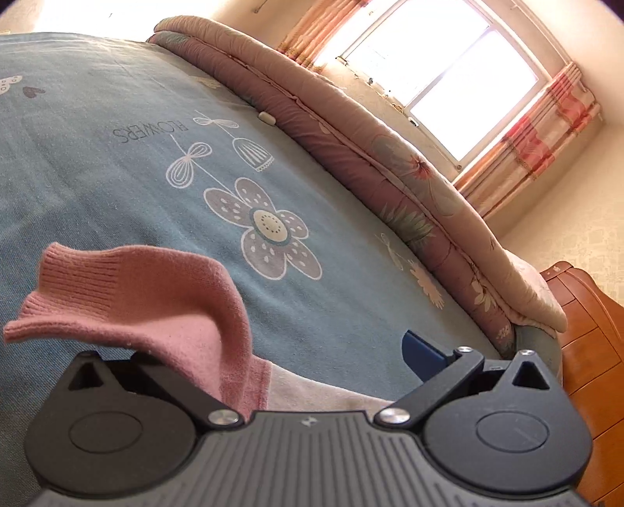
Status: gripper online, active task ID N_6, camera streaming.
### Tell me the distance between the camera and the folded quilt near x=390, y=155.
72.6 cm

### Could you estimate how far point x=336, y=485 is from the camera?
4.1 cm

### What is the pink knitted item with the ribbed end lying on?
On the blue bedsheet

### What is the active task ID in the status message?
Task ID N_6

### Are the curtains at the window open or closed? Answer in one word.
Open

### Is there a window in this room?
Yes, there is a bright window in the room.

